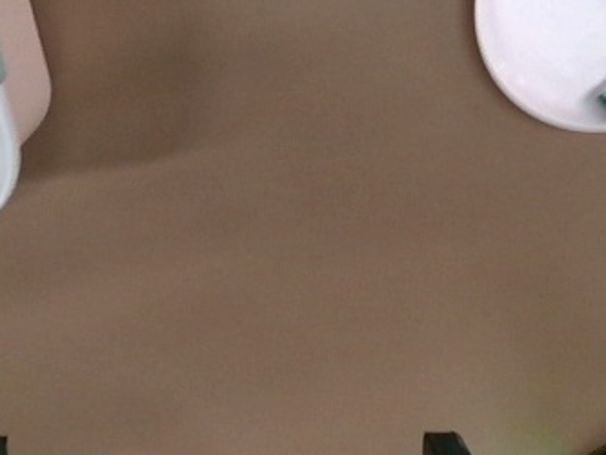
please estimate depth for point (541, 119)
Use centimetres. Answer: about 50.8 centimetres
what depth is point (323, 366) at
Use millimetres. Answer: about 623 millimetres
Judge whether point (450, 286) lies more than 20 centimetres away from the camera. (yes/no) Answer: yes
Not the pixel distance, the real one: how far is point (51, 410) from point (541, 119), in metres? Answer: about 0.499 metres
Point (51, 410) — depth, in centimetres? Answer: about 65.7 centimetres
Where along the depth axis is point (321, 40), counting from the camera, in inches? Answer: about 19.9 inches
